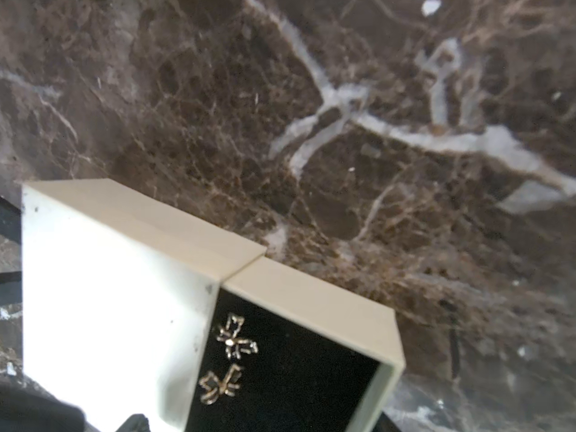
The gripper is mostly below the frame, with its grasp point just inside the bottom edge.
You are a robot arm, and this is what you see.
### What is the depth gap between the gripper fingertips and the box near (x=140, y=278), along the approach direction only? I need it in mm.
16 mm

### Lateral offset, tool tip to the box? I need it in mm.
35 mm left

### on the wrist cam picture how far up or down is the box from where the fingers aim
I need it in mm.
41 mm up

